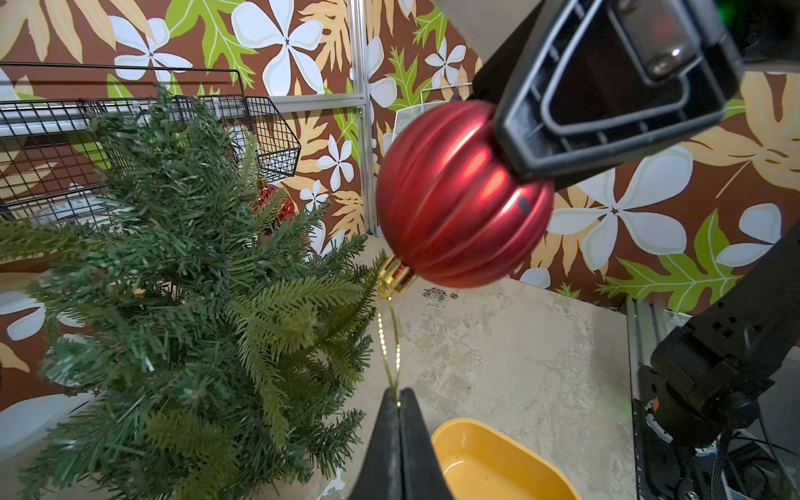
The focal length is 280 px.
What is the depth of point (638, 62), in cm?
8.9
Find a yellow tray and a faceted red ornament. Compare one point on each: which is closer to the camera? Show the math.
Yellow tray: at (490, 467), depth ≈ 34.5 cm
Faceted red ornament: at (462, 221), depth ≈ 7.2 cm
Comparison: 7.2 < 34.5
Answer: faceted red ornament
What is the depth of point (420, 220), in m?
0.077
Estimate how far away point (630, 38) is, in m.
0.088
